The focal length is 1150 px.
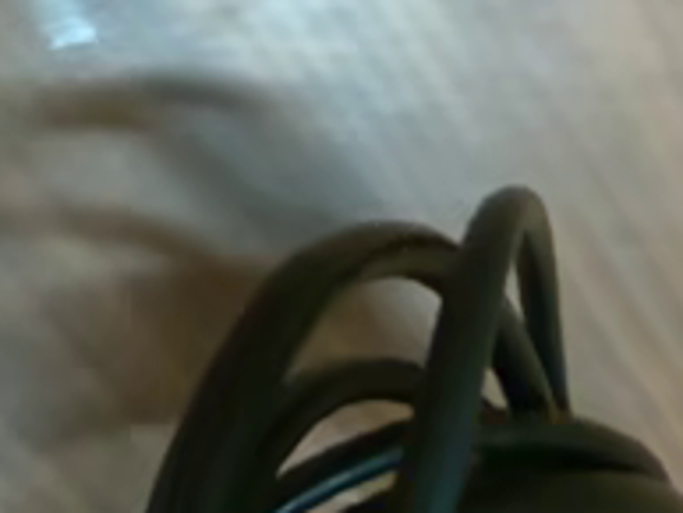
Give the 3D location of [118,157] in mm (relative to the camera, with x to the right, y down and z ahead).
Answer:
(-29, -13, 147)

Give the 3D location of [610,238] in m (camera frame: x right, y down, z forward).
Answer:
(0.037, -0.002, 0.172)

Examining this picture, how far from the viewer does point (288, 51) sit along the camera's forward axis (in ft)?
0.493

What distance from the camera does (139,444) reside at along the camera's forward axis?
0.157 m

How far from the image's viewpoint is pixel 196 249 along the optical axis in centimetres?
15.3

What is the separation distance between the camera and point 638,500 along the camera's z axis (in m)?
0.143

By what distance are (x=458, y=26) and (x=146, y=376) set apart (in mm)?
62

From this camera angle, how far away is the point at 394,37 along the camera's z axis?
0.507ft

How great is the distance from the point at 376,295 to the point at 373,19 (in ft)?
0.123

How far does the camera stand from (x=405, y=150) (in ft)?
0.521

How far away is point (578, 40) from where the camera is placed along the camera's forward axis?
16.3cm

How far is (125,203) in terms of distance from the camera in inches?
5.84

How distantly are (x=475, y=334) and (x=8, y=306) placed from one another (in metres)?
0.068

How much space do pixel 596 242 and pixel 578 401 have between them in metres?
0.024

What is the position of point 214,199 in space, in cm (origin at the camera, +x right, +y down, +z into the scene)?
(-1.7, -0.7, 15.2)

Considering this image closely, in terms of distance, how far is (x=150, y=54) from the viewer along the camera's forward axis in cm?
14.5

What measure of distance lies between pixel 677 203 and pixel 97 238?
83mm

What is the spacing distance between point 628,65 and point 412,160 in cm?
3.2
